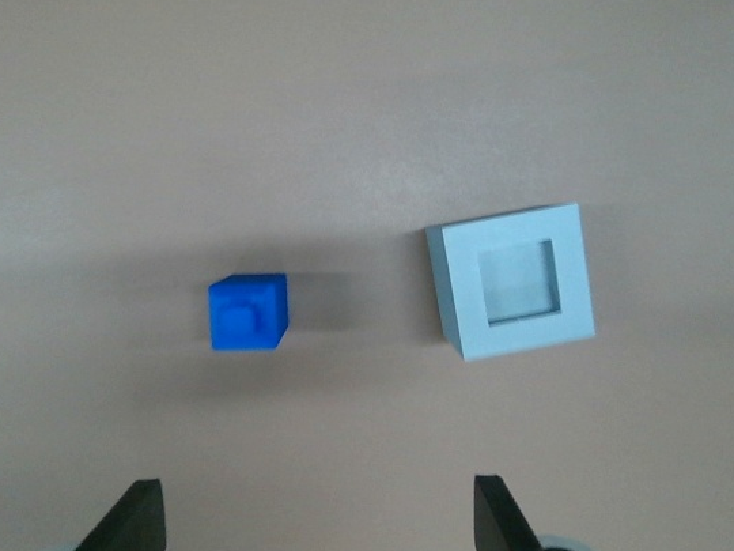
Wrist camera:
Q: Which is the more distant of the point at (620, 378) and the point at (487, 498)?
A: the point at (620, 378)
Q: What's the depth of the point at (184, 362) in this frame (inches)?
A: about 16.5 inches
Q: Is the separation between the point at (578, 359) and the camera under 30 inches? Return a boolean.
A: true
Q: what is distance of the point at (151, 42) to the camera
Use inches.
A: about 15.6 inches
Q: Estimate the camera's range to the point at (397, 40). Use inches.
A: about 15.9 inches
